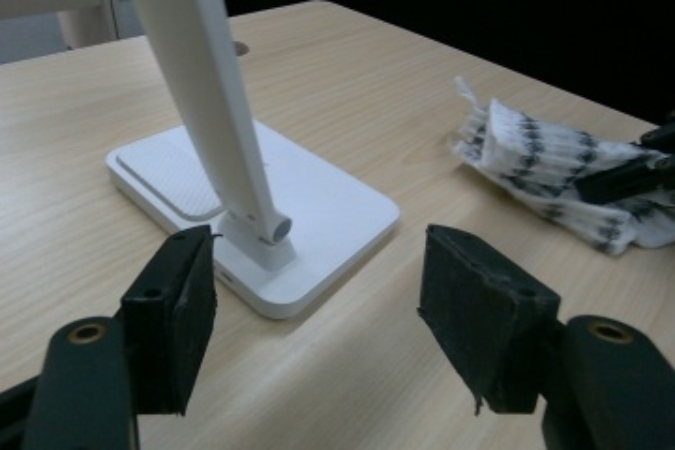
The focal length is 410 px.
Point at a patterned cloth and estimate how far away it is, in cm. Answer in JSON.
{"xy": [533, 154], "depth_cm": 28.9}
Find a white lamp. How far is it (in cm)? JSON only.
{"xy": [216, 173], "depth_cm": 18.5}
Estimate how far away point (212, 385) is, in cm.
18.7
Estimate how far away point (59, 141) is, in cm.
31.2
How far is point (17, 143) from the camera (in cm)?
30.7
